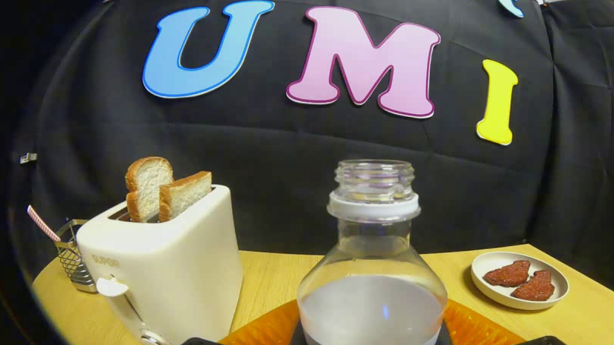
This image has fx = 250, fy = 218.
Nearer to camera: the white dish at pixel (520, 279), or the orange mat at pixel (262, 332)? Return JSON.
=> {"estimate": "orange mat"}
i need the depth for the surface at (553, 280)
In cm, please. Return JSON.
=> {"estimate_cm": 24.4}
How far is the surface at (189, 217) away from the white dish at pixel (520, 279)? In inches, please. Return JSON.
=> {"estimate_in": 19.7}
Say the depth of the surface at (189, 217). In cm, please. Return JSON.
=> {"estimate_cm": 20.3}
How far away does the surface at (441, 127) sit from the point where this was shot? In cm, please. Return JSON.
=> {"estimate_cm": 53.7}
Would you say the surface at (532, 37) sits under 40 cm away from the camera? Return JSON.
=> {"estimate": false}
